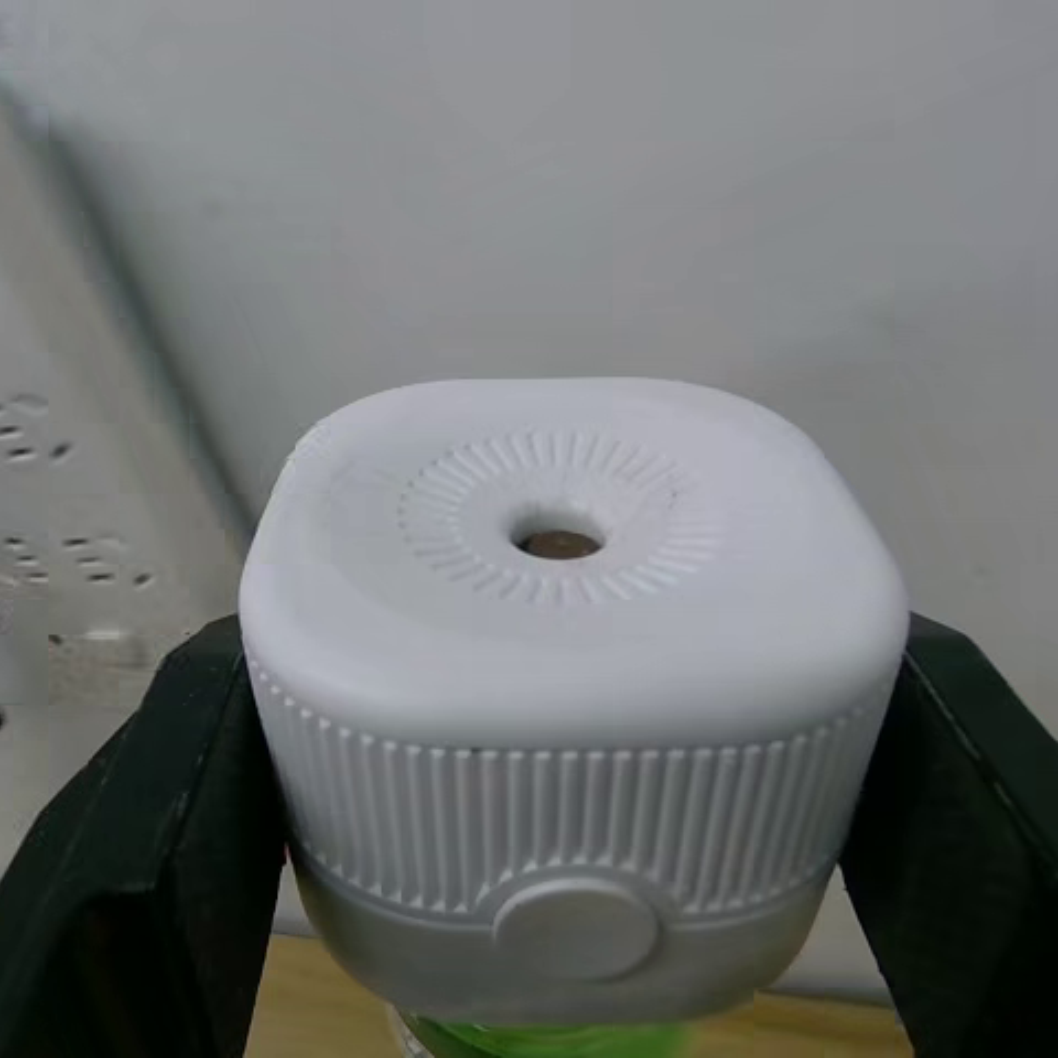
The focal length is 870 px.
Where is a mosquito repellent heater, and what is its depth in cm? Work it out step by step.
Location: (576, 629)
Endpoints: (258, 702), (887, 702)
Apparent span = 887 - 258 = 629 px
Real span: about 4.9 cm
Depth = focal length * real span / apparent span = 870 * 4.9 / 629 = 6.8 cm
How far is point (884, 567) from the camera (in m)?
0.07
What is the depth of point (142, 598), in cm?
24.6
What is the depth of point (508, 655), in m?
0.06
